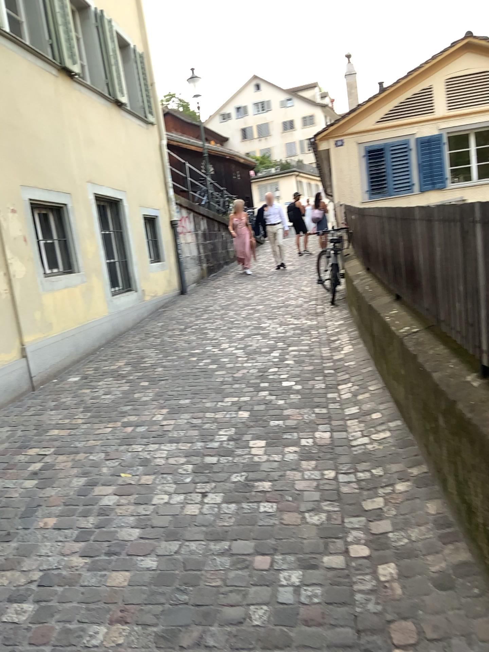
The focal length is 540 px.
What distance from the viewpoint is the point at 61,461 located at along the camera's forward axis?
133 inches

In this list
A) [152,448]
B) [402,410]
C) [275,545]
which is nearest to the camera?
[275,545]

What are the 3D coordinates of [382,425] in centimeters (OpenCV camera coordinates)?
(83, 62, 331)

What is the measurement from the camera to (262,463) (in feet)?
10.2

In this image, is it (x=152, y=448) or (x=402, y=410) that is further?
(x=152, y=448)

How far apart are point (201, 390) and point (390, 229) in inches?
77.4

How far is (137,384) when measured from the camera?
4.80 m

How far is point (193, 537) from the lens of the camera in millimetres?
2459

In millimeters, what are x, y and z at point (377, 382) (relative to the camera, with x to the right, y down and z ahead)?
(985, 434, 4074)

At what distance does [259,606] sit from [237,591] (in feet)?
0.41

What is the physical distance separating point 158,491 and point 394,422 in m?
1.45

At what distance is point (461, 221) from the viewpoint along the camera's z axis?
2.10m

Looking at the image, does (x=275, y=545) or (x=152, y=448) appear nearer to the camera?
(x=275, y=545)

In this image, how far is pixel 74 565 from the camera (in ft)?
7.68

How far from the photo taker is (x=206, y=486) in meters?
2.90

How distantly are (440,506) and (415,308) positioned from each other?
1.18 m

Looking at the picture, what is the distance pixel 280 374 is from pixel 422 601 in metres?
2.82

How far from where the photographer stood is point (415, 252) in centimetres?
293

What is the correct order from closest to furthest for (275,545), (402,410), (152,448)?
(275,545) → (402,410) → (152,448)

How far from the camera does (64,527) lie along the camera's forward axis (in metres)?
2.65

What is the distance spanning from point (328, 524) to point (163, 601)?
31.4 inches

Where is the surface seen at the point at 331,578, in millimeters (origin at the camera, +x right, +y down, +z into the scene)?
(332, 986, 2109)
